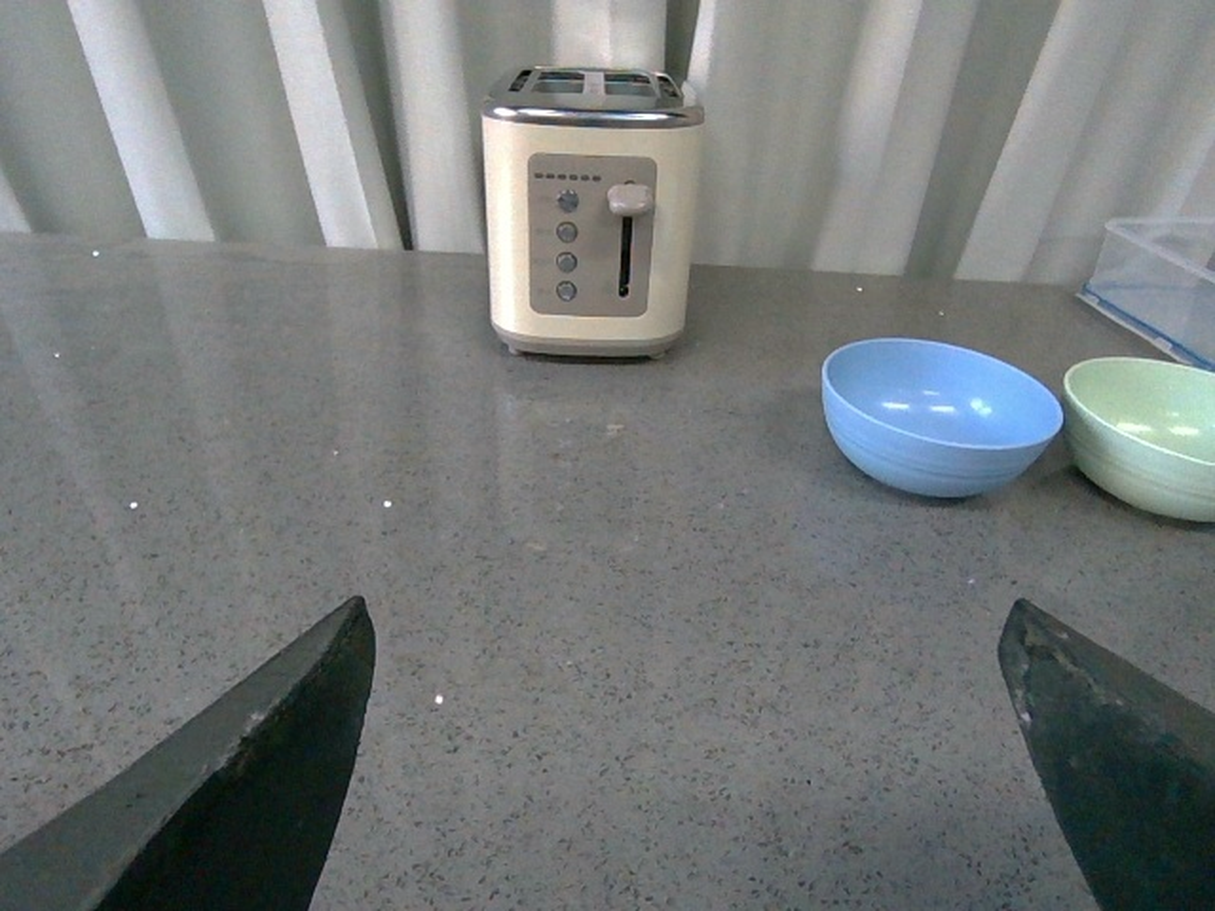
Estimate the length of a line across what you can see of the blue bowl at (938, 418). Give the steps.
Physical size ≈ 12.1 cm
Edges: (822, 391), (1045, 447)
Size in the image = √((1045 - 822)² + (447 - 391)²) = 230 px
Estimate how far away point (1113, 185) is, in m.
0.734
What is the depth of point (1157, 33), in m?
0.662
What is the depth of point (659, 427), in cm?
51.4
